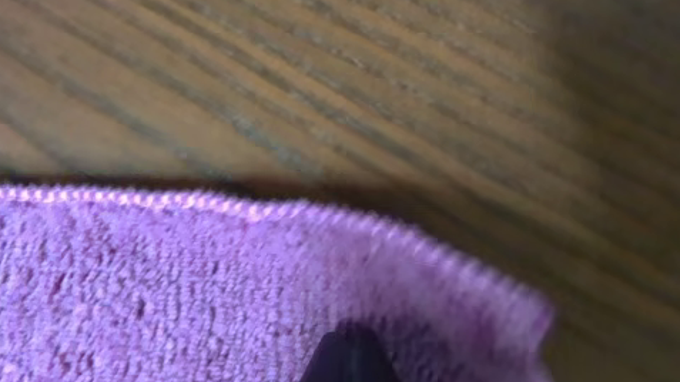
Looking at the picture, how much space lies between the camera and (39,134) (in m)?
0.107

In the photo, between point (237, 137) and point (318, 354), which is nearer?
point (318, 354)

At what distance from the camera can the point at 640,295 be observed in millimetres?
100

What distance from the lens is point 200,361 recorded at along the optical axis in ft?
0.327

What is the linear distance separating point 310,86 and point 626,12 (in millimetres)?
75

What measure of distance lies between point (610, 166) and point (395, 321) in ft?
0.194

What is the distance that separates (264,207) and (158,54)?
0.044 m

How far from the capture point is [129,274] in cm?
10.2

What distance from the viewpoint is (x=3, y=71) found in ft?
0.358

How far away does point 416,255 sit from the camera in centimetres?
9.8

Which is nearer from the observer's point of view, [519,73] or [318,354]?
[318,354]

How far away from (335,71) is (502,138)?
41mm

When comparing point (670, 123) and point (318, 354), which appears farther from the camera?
point (670, 123)

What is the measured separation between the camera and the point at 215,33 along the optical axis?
0.108 meters

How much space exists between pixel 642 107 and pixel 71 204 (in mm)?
130

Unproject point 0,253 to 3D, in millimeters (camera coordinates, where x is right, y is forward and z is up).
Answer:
(-76, 103, -14)

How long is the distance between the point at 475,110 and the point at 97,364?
101 mm

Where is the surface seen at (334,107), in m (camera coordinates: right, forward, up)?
(-0.001, 0.106, 0.019)

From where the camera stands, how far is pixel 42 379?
101 mm

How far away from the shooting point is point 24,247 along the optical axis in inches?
4.08

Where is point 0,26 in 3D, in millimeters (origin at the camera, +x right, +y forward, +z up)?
(-81, 110, 39)
